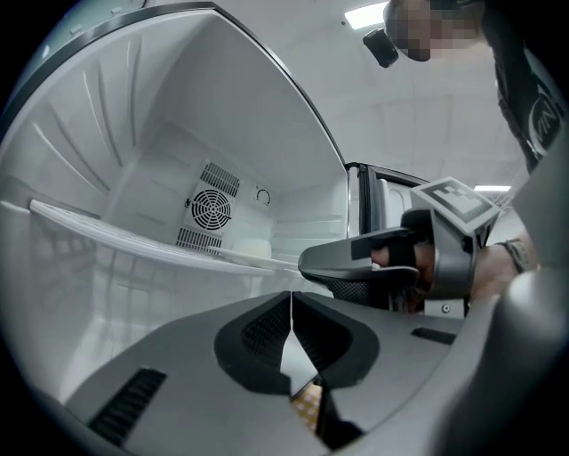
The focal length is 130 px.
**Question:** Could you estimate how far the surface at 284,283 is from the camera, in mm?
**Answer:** About 293 millimetres.

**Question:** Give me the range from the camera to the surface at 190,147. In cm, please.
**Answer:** The depth is 21.2 centimetres.

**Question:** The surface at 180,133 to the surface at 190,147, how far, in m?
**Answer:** 0.038 metres

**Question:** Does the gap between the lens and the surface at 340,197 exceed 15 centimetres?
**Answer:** Yes

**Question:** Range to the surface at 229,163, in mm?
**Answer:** Around 280 millimetres.

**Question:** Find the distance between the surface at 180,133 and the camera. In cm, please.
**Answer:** 19.1 centimetres from the camera.

